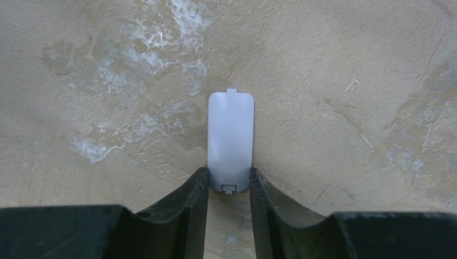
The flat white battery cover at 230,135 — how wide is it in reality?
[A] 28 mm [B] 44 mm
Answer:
[A]
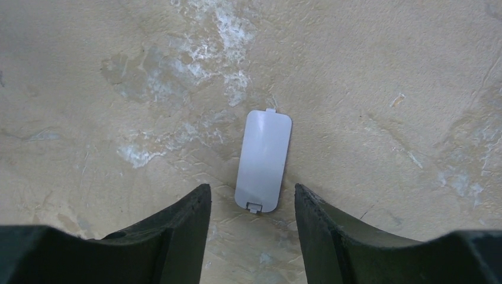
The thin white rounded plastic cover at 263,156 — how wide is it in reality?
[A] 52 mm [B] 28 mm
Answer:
[B]
